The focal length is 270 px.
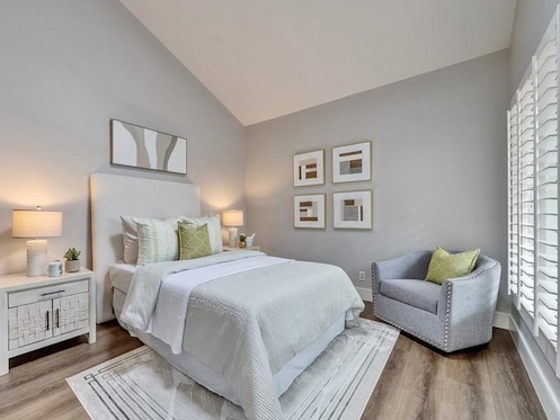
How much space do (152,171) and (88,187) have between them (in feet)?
2.56

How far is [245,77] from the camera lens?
3.70 m

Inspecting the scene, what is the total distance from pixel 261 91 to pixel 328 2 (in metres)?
1.40

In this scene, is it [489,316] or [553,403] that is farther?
[489,316]

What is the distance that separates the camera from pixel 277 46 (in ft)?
10.5

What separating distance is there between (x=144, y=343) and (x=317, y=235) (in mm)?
2544

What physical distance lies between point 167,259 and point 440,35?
3468mm

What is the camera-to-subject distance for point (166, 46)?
134 inches

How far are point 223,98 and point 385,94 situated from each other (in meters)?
2.27

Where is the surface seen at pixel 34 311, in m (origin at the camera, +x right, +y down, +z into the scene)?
(-1.88, 0.77, 1.81)

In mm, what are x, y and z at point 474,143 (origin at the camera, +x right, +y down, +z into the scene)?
(1939, -668, 3032)

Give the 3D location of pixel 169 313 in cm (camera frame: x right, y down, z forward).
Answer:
(-76, 71, 174)

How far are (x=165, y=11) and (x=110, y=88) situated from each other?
1.10 m

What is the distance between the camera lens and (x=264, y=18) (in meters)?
2.95

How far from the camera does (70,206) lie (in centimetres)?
247

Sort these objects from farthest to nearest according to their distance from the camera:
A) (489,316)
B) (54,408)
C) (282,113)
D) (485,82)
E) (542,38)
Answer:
(282,113) → (485,82) → (489,316) → (542,38) → (54,408)

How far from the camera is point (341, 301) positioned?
89.1 inches

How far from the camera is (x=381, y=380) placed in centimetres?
186

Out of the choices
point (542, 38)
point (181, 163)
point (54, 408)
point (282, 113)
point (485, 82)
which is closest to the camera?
point (54, 408)

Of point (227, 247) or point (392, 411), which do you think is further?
point (227, 247)

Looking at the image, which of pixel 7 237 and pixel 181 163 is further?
pixel 181 163

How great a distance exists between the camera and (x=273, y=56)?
3.34 meters

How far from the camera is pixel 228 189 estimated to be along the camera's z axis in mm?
4290
